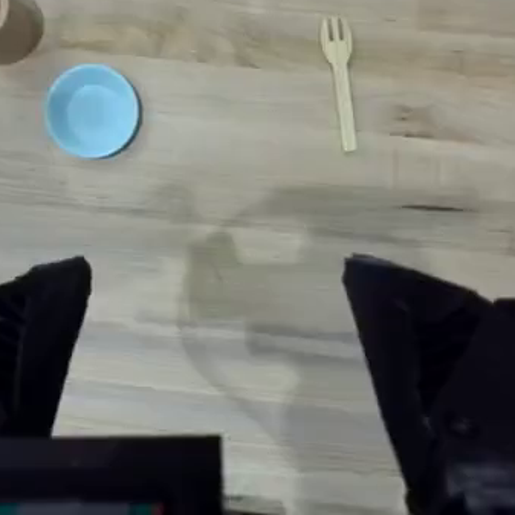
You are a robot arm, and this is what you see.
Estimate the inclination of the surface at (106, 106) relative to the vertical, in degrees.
85°.

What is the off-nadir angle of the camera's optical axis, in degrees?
6°.

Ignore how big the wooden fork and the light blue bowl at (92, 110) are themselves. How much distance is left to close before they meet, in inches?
6.3 in.

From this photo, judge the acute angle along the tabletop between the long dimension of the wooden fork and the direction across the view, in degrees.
87°.

